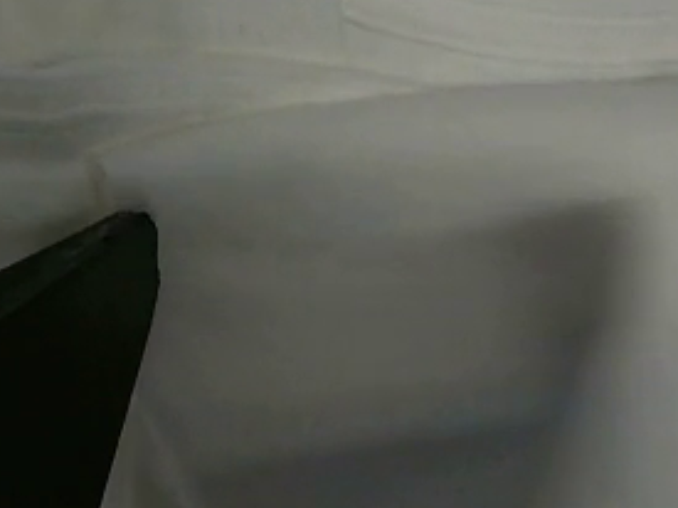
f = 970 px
Depth-wise, the point at (220, 326) or the point at (620, 489): which comes first? Answer in a sentence.
Out of the point at (220, 326) and the point at (620, 489), closest to the camera is the point at (220, 326).

what depth is the point at (269, 447) at
Round it. Answer in a sentence.
Along the camera's viewing axis, the point at (269, 447) is 7 inches out.

Now find how far the point at (620, 489) is from the point at (408, 395). Round it. Answer in a sentence.
The distance separating the point at (408, 395) and the point at (620, 489) is roughly 2 inches.

I'd like the distance from the camera to the point at (287, 136). Round it. Answer in a sentence.
Looking through the camera, the point at (287, 136) is about 6 inches away.

